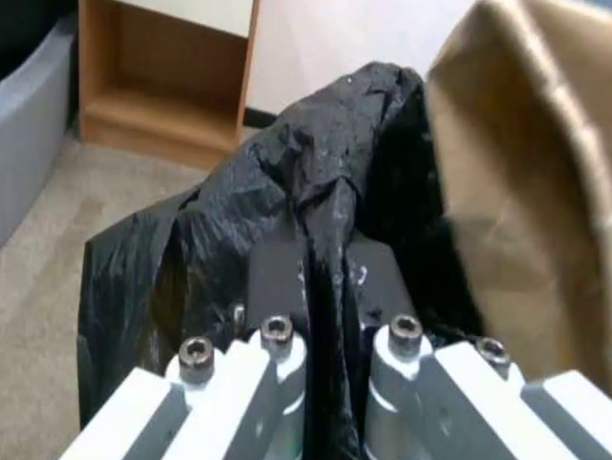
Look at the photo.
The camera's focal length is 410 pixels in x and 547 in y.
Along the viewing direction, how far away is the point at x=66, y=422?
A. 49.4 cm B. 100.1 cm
A.
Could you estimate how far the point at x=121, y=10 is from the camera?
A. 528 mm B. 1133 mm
B.
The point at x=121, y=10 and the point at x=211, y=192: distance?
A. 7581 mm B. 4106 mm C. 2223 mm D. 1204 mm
D.
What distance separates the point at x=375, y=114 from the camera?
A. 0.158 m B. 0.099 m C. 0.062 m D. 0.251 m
A.
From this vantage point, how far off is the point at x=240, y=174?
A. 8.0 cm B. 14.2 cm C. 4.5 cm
B.
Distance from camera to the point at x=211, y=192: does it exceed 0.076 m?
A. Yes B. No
A.
